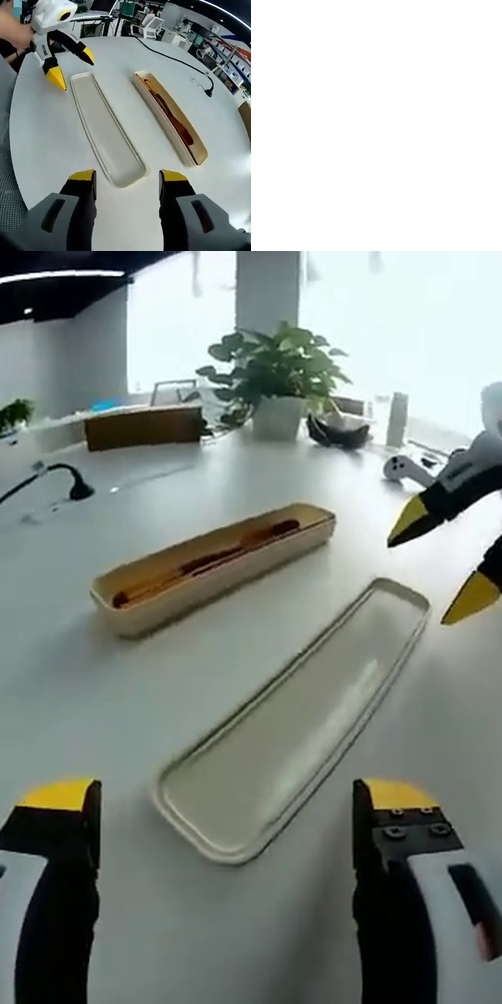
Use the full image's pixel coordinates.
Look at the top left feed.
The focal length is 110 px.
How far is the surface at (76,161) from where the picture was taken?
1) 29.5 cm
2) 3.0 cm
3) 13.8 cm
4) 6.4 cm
3) 13.8 cm
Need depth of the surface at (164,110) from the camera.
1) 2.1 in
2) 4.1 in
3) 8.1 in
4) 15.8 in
3) 8.1 in
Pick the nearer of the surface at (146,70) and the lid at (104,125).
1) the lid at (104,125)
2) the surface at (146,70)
1) the lid at (104,125)
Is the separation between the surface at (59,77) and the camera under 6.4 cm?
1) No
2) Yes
1) No
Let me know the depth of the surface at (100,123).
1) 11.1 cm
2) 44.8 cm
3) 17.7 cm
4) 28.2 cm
3) 17.7 cm
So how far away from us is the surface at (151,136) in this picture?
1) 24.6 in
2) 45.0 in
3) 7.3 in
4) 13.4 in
3) 7.3 in
